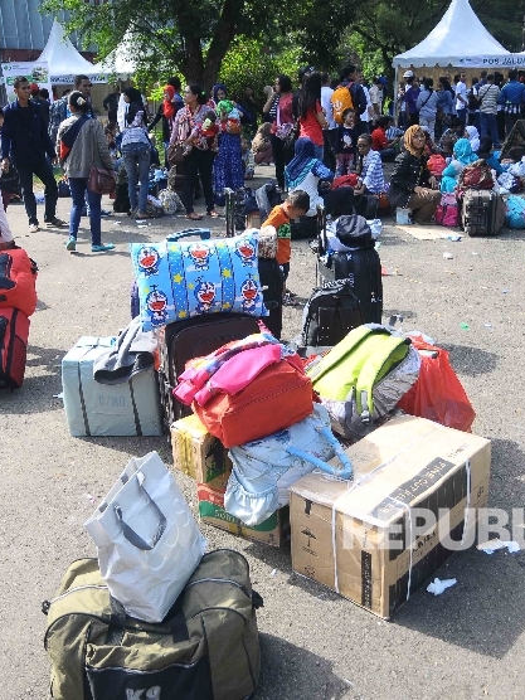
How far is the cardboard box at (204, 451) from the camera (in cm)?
354.5
